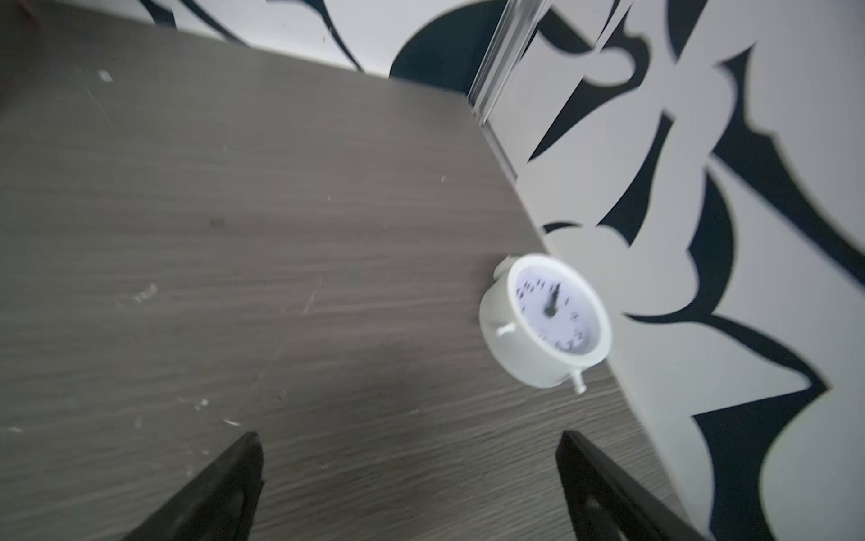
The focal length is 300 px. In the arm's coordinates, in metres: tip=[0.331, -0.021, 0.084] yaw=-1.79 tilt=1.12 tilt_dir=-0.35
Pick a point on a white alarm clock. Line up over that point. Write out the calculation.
White alarm clock: pixel (545, 320)
Where the gripper would land: (368, 475)
Error right in the picture ≈ 0.115 m
Error up in the picture ≈ 0.086 m
Picture right, in the arm's axes = (cos(yaw), sin(yaw)) = (cos(-1.79), sin(-1.79)) = (-0.217, -0.976)
Picture up, in the arm's axes = (-sin(yaw), cos(yaw)) = (0.976, -0.217)
Move = error right * picture right + error up * picture up = 0.115 * (-0.217, -0.976) + 0.086 * (0.976, -0.217) = (0.059, -0.131) m
New position = tip + move = (0.331, -0.021) + (0.059, -0.131) = (0.390, -0.152) m
Distance to move = sqrt(0.059^2 + (-0.131)^2) = 0.144 m
Lined up to begin with (within 0.02 m)? 0.144 >= 0.02, so no
